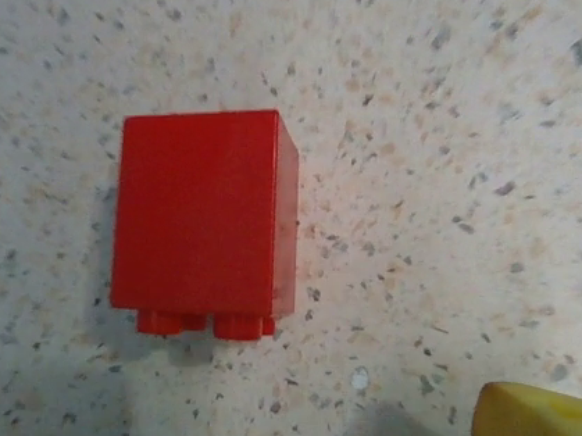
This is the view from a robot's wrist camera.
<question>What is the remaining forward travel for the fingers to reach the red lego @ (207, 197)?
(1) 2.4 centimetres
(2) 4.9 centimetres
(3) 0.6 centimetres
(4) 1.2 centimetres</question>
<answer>1</answer>
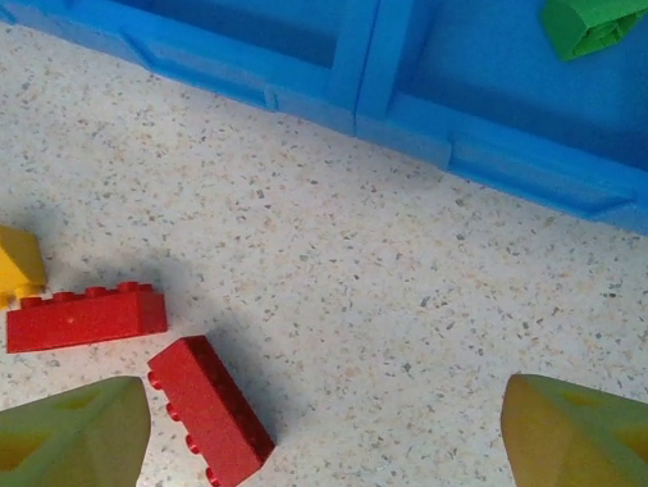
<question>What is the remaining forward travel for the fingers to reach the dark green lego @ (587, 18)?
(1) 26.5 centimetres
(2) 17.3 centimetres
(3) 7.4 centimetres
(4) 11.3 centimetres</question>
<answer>2</answer>
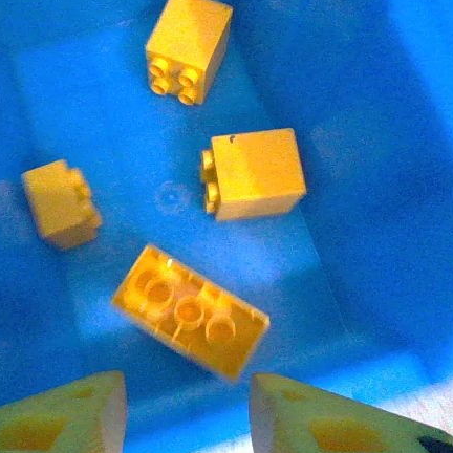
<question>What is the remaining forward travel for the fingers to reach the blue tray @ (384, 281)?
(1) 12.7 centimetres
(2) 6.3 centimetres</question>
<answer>2</answer>
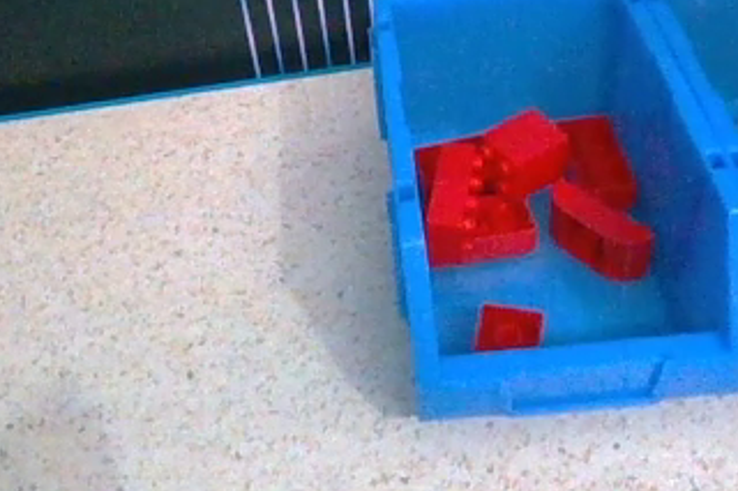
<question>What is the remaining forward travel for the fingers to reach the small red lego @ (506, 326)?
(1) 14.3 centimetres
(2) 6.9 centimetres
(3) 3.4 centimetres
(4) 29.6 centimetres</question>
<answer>4</answer>
